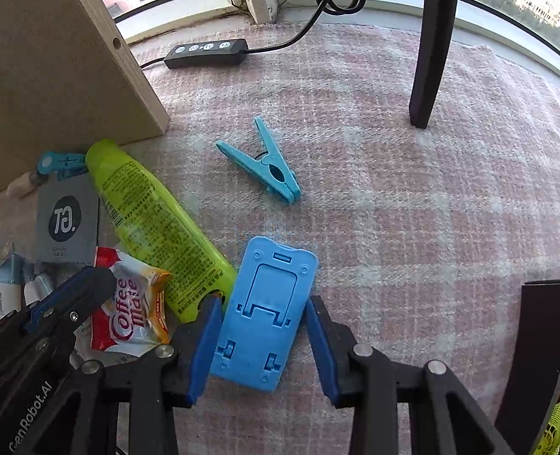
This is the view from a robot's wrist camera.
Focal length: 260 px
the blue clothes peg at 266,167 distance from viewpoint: 13.0 cm
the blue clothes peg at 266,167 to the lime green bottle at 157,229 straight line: 6.9 cm
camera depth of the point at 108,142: 13.8 cm
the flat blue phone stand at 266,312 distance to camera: 11.8 cm
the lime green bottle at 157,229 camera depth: 13.3 cm
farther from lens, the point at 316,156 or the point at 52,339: the point at 316,156
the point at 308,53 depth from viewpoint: 15.8 cm
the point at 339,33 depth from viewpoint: 16.0 cm
